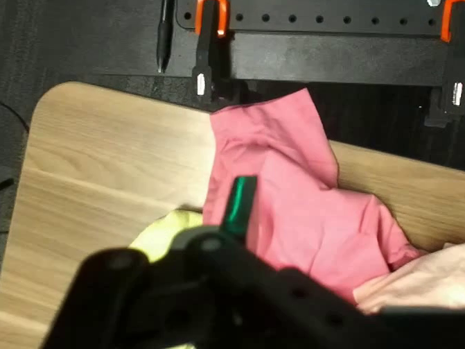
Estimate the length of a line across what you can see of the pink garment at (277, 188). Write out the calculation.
Actual span ≈ 23.1 cm
Opposite edges: (222, 110), (353, 296)
Span in the image = sqrt((353 - 222)^2 + (296 - 110)^2) = 228 px
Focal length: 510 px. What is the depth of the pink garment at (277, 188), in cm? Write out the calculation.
Depth = focal length * actual span / span in the image = 510 * 23.1 / 228 = 51.7 cm
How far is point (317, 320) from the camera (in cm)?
8.4
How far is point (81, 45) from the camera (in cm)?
52.0
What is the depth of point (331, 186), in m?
0.520
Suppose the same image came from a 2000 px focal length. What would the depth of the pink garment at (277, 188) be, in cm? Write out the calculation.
Depth = focal length * actual span / span in the image = 2000 * 23.1 / 228 = 202.6 cm
